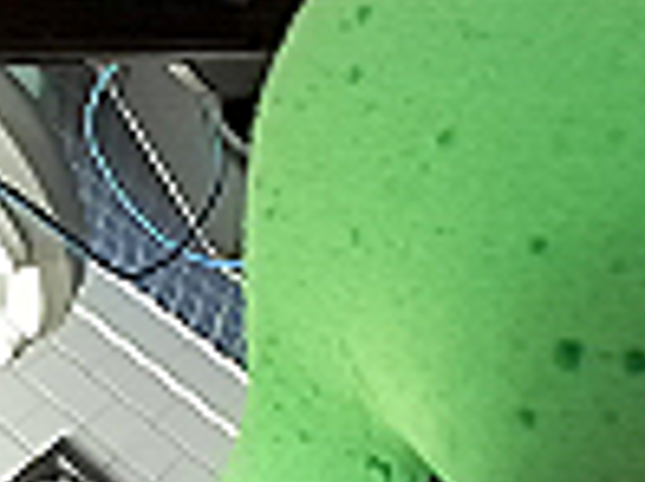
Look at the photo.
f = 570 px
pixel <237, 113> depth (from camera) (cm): 45.6
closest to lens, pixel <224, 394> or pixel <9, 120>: pixel <9, 120>
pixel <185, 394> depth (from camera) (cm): 110.5
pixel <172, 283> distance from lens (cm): 110.6
